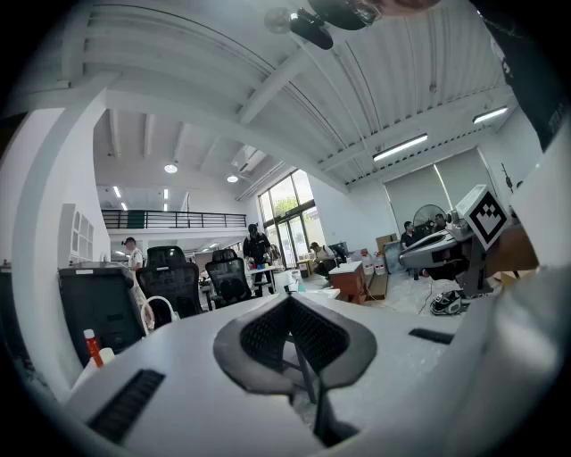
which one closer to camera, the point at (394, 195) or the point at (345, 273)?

the point at (345, 273)

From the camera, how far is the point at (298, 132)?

1.82m

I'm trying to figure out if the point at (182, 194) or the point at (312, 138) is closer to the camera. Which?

the point at (312, 138)

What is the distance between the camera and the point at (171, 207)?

6.09m

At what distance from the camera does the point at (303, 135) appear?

1.89m

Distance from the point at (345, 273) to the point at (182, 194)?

7.86m

